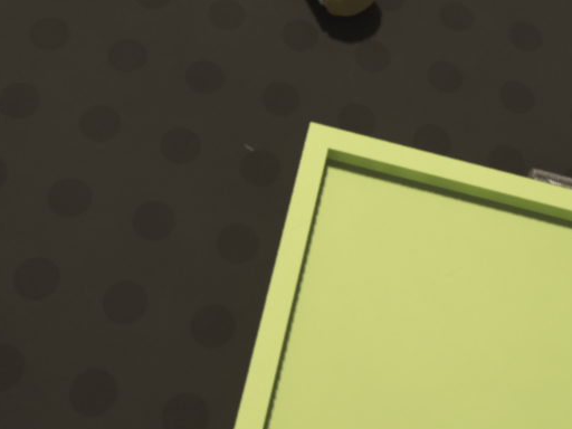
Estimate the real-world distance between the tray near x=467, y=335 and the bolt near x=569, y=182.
0.065 metres.
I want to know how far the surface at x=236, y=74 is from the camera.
0.222 metres.
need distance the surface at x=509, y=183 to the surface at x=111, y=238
0.127 metres.
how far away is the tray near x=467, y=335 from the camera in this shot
0.194 metres.
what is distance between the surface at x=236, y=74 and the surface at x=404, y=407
0.122 metres.
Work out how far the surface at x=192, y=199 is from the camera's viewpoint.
0.204 metres.
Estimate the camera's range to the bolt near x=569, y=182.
0.213 metres.
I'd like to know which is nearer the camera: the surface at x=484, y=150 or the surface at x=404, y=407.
The surface at x=404, y=407.
